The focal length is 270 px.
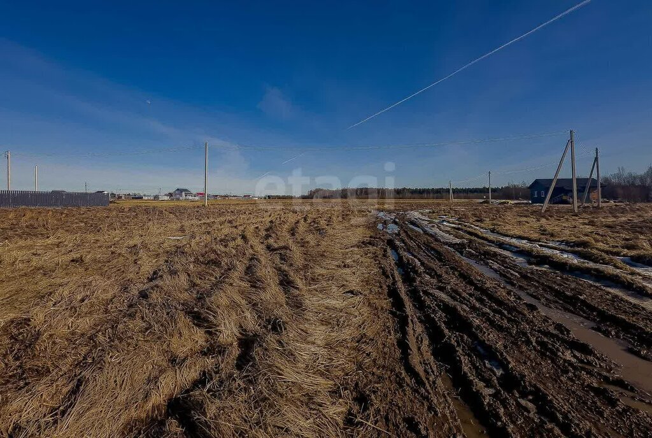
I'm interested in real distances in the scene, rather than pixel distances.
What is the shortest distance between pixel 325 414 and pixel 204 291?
3373 millimetres

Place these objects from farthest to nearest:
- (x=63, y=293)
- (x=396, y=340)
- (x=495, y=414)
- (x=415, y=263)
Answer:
(x=415, y=263), (x=63, y=293), (x=396, y=340), (x=495, y=414)

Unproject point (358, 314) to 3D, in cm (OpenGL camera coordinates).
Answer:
(52, -154, -430)

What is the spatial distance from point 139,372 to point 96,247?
893cm

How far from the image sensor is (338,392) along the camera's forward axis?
2.57 m

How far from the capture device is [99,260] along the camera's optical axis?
7441 mm

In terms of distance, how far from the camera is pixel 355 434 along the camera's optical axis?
2125mm

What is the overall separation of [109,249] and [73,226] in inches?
364

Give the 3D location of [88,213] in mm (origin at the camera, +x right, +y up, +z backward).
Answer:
(-20855, 475, -23359)

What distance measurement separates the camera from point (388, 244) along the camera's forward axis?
37.0 ft

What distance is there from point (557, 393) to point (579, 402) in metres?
0.16

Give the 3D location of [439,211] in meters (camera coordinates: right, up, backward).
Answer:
(14.11, 0.99, -33.25)

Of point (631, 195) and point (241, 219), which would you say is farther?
point (631, 195)

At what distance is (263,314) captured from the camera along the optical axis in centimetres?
399

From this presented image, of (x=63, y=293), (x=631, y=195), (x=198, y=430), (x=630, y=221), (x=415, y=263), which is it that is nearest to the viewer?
(x=198, y=430)

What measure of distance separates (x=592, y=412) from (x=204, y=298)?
16.0ft

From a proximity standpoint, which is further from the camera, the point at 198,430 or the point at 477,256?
the point at 477,256

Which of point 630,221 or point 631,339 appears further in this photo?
point 630,221

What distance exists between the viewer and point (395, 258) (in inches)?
348

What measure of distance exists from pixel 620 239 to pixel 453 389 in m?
12.6

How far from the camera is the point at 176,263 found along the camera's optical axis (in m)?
6.57

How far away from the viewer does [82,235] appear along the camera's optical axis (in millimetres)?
11477

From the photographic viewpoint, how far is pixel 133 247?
29.5ft
